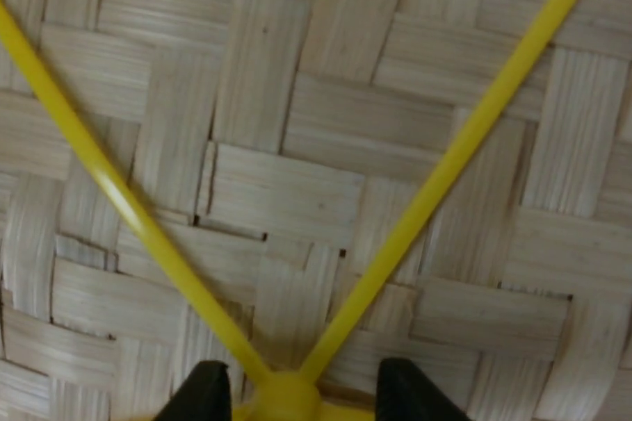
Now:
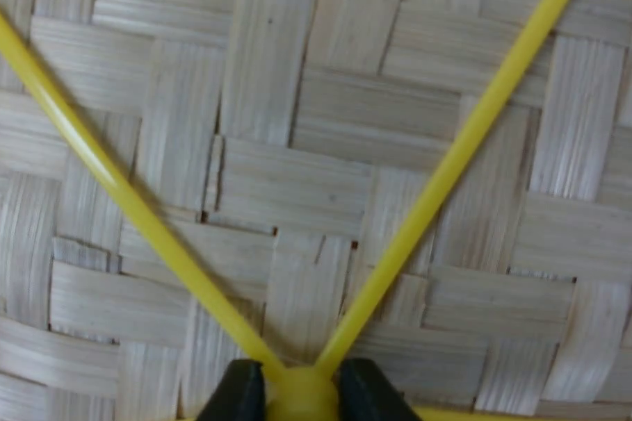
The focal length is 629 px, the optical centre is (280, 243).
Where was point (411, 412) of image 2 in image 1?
on the gripper
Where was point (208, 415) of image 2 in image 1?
on the gripper
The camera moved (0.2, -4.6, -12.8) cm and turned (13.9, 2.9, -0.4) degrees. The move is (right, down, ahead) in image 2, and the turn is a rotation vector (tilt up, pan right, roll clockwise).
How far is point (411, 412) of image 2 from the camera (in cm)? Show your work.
In image 1: it moves with the camera, so can't triangulate
Depth by eye ~ 9.4 cm
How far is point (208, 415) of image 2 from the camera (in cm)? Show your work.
In image 1: it moves with the camera, so can't triangulate
Depth by eye ~ 9.3 cm
